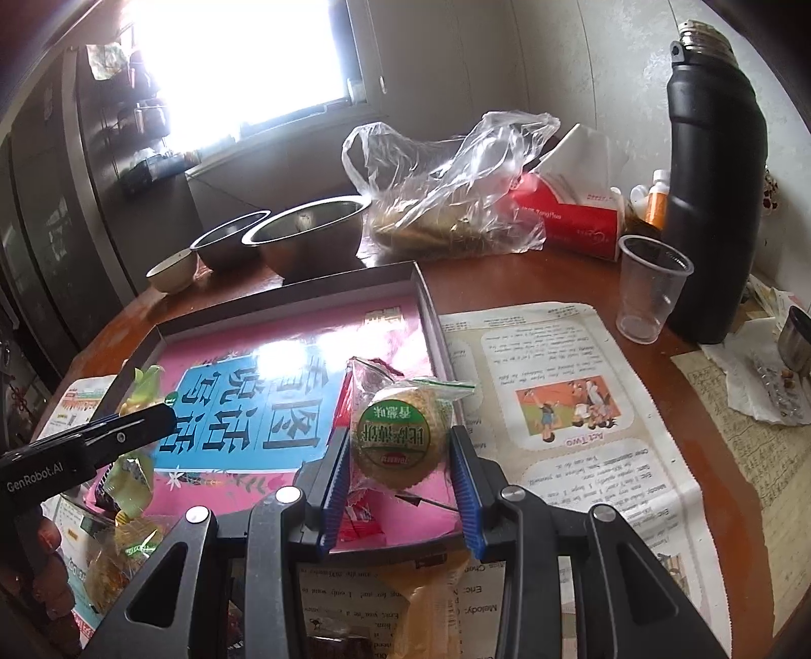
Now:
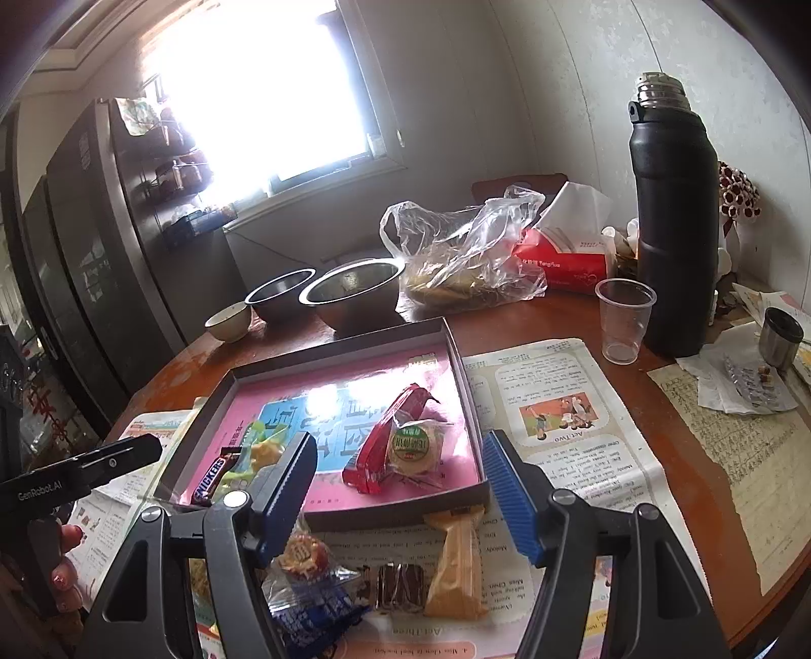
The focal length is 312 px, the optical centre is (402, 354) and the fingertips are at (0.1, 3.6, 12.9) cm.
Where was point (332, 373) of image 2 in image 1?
[269, 330]
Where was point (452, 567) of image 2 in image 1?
[417, 652]
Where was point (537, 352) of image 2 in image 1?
[535, 316]
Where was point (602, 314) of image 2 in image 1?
[624, 277]
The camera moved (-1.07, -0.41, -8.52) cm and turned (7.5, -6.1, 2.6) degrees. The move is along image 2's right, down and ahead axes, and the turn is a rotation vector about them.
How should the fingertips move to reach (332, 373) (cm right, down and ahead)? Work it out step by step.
In image 1: (269, 330)
Lens distortion: too large to triangulate
Estimated depth ≈ 36.8 cm
Right of the camera ≈ -8.4 cm
Down from the camera ≈ 2.3 cm
Offset = (right, down, depth) − fingertips = (-8.4, 2.3, 36.8) − (0.1, 3.6, 12.9) = (-8.5, -1.3, 23.9) cm
Between the fingers? no
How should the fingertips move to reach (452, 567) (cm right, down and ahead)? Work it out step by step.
In image 1: (417, 652)
Lens distortion: too large to triangulate
Estimated depth ≈ 14.2 cm
Right of the camera ≈ 2.8 cm
Down from the camera ≈ 11.8 cm
Offset = (right, down, depth) − fingertips = (2.8, 11.8, 14.2) − (0.1, 3.6, 12.9) = (2.7, 8.2, 1.3) cm
Between the fingers? no
